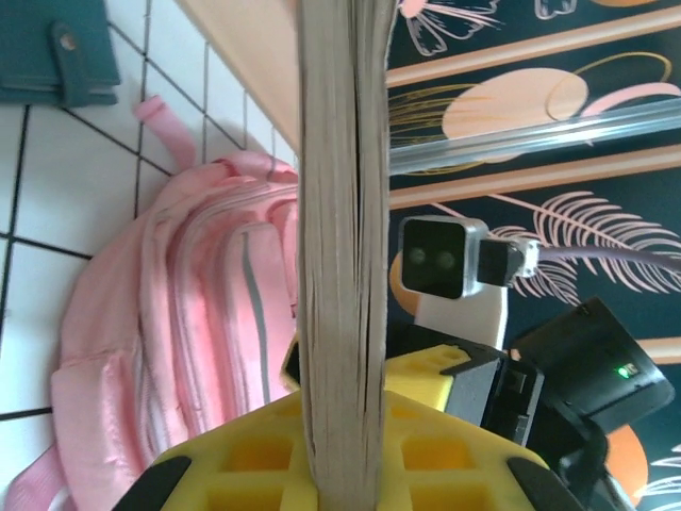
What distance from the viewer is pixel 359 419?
0.06m

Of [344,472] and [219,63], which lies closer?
[344,472]

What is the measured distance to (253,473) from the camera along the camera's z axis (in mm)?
60

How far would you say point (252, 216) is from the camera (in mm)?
395

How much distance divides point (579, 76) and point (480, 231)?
2.083ft

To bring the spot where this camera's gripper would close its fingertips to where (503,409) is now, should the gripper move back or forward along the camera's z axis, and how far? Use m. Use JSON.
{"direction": "forward", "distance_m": 0.106}

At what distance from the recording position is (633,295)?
2.445 feet

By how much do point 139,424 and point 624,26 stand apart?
0.74 metres

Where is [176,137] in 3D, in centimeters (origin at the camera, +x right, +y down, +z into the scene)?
(-16.1, -11.9, 41.6)

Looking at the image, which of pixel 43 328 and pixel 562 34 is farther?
pixel 562 34

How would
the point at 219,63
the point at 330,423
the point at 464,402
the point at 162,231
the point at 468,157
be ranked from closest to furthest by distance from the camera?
the point at 330,423 → the point at 464,402 → the point at 162,231 → the point at 219,63 → the point at 468,157

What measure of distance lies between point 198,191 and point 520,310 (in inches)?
25.96

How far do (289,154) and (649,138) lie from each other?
2.235ft

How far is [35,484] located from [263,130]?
20.75 inches

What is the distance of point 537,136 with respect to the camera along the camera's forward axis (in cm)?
83.5

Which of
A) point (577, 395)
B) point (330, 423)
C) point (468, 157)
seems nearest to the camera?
point (330, 423)

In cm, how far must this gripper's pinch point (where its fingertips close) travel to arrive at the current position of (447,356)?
9.6

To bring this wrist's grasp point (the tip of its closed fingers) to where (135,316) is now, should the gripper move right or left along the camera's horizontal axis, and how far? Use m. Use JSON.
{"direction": "left", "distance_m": 0.127}

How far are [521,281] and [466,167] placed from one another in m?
0.26

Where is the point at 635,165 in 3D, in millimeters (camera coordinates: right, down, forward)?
(565, -176, 791)

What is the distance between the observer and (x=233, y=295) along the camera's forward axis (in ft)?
0.98

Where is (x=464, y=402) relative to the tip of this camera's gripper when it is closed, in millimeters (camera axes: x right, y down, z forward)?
(48, 22, 70)

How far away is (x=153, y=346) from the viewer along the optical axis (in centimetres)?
25.5

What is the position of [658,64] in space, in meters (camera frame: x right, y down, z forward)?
(0.508, -0.307, 0.662)

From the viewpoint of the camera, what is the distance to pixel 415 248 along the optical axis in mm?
230

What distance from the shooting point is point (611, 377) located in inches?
9.21

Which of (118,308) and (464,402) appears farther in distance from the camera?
(118,308)
